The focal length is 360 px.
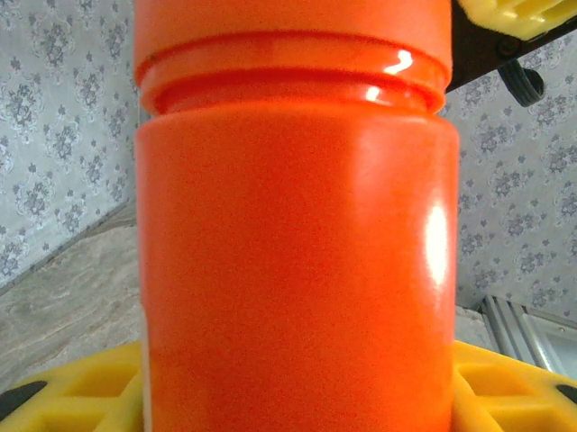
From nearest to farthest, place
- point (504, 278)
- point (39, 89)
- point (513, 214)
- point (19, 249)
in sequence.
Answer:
point (39, 89) → point (19, 249) → point (513, 214) → point (504, 278)

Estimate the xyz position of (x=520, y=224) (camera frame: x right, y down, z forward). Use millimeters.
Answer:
(412, 14, 634)

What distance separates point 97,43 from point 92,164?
0.18 m

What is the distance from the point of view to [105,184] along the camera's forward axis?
620 mm

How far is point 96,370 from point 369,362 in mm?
53

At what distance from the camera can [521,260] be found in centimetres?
66.4

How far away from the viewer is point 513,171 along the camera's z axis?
597mm

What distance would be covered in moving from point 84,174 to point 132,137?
0.426 ft

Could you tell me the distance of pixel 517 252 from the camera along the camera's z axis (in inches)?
25.93

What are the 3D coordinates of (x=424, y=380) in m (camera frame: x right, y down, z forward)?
(0.019, 0.024, 0.051)

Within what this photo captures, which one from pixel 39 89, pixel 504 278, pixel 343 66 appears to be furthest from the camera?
pixel 504 278

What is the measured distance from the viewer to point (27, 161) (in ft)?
1.47

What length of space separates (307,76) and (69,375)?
66mm

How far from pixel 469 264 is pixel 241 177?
743 mm

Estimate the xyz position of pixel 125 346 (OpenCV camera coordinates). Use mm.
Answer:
(-36, 28, 75)

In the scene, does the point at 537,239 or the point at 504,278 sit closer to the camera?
the point at 537,239

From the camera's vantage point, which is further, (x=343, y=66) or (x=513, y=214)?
(x=513, y=214)

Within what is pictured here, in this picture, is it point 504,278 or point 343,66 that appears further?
point 504,278

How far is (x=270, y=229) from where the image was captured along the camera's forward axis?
0.04 meters

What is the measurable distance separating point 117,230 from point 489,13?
63.3 cm

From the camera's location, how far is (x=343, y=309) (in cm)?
4.6

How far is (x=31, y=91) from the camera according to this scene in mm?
423

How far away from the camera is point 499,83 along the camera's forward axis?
1.781 feet
